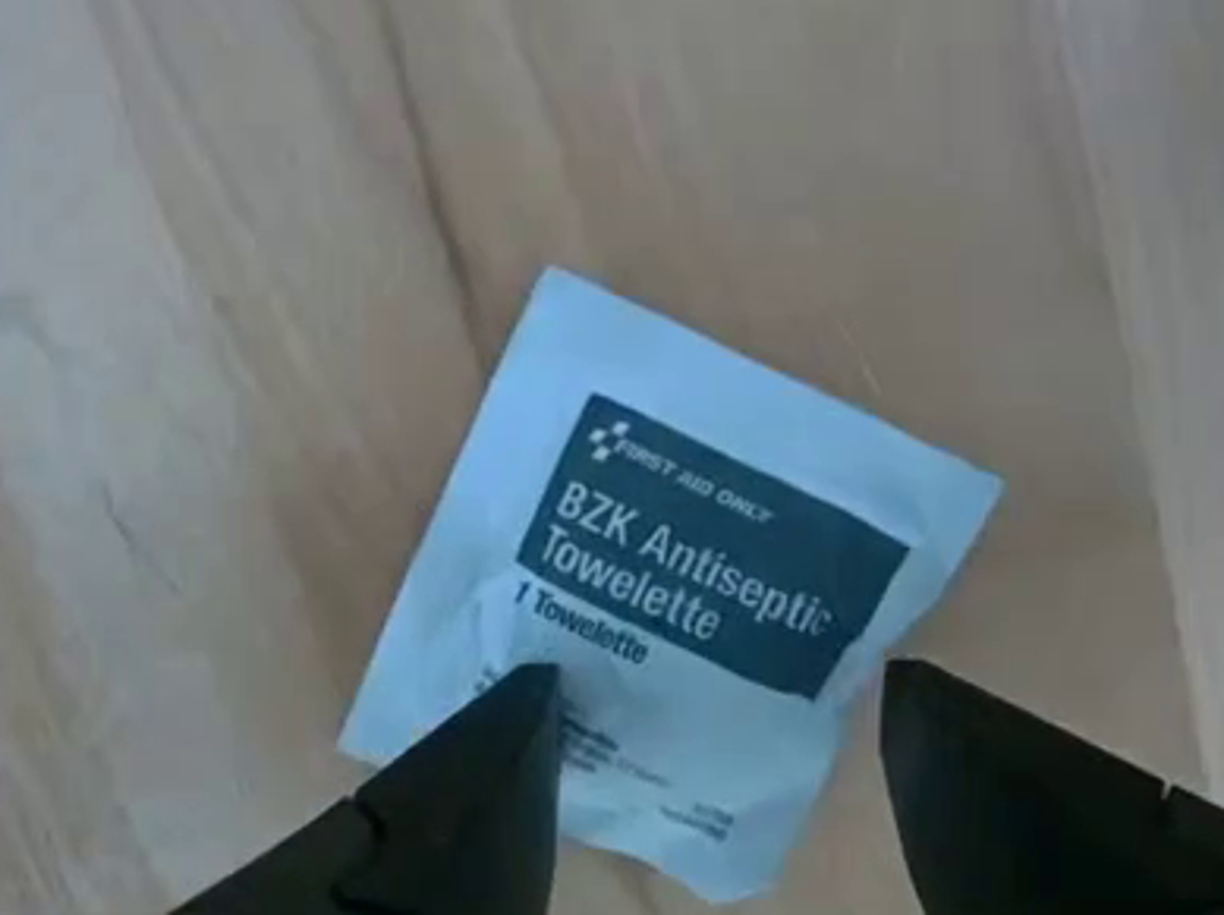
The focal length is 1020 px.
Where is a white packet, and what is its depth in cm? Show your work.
Location: (703, 536)
Opposite edges: (437, 503), (850, 698)
Span in the image = √((850 - 437)² + (698 - 503)²) = 457 px
Real span ≈ 4.7 cm
Distance = focal length · real span / span in the image = 1020 · 4.7 / 457 = 10.5 cm
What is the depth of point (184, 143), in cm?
9.1
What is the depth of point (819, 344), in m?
0.100
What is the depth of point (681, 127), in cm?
9.5
